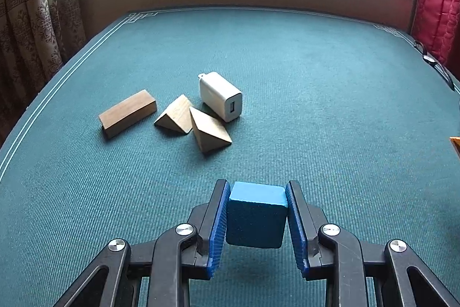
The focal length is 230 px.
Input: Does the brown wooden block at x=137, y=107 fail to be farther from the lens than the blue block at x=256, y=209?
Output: no
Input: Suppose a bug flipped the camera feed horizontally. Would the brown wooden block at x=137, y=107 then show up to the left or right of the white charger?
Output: right
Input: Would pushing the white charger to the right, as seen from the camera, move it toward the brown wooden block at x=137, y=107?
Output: no
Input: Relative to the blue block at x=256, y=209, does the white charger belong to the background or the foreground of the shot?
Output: the background
